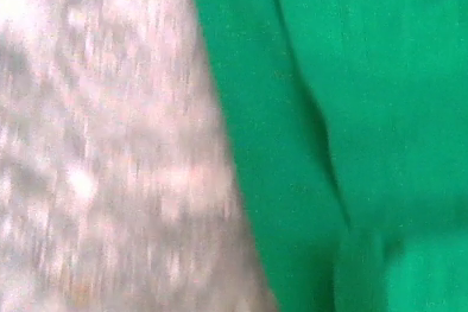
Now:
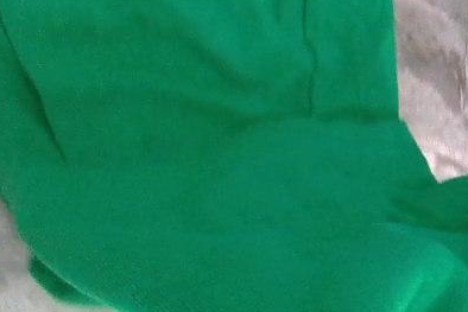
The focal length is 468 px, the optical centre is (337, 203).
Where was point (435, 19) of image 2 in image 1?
out of view
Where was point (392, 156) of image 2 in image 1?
out of view
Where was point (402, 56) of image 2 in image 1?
out of view
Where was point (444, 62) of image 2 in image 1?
out of view
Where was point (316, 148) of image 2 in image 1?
out of view
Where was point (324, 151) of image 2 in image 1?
out of view
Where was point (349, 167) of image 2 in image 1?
out of view
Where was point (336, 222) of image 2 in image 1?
out of view
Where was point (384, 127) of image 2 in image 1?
out of view
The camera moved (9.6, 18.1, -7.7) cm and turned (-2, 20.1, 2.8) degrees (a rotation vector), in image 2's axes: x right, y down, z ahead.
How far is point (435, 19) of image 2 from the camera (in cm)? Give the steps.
Match in image 1: out of view, so can't triangulate
Depth by eye ≈ 35.2 cm
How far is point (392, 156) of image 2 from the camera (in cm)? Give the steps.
Match in image 1: out of view, so can't triangulate
Depth by eye ≈ 28.5 cm
